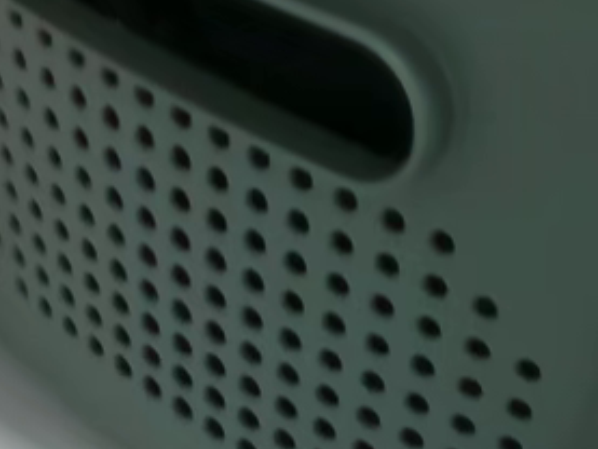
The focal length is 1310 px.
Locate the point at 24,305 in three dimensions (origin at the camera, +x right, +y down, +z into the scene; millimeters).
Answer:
(-75, 22, 360)

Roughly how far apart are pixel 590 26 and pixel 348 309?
8.6 centimetres

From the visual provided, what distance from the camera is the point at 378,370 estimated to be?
26.6cm

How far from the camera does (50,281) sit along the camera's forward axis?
1.103 ft

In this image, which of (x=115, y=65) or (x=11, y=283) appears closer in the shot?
(x=115, y=65)

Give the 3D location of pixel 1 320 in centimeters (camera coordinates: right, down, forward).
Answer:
(-8.6, 2.8, 38.0)

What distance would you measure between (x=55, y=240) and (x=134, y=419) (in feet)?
0.174

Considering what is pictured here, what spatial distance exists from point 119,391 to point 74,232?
0.161 ft

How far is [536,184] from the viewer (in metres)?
0.217

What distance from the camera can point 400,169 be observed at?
22.8 centimetres

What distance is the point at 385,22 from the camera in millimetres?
215

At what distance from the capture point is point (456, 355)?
0.251 meters

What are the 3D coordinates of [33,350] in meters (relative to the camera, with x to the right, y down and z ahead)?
(-0.074, 0.036, 0.369)

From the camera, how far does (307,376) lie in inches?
11.02

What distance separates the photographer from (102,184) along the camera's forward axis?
0.966 feet

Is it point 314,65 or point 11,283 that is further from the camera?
point 11,283

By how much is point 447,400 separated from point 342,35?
0.082 m

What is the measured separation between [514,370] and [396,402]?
32 mm

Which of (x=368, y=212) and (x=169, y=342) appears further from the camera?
(x=169, y=342)

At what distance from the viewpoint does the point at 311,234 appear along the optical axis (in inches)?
10.04
